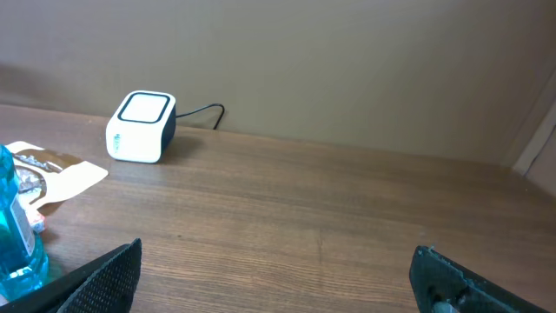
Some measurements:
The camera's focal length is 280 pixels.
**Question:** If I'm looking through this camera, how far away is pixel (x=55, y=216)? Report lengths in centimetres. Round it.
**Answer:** 34 centimeters or so.

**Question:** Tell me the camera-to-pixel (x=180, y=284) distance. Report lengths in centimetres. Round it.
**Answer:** It's 28 centimeters away.

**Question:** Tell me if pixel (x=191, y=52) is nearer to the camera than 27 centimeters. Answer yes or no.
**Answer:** no

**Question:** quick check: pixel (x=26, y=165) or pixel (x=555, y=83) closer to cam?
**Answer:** Pixel (x=26, y=165), I think.

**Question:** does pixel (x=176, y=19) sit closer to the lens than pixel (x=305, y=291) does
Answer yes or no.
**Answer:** no

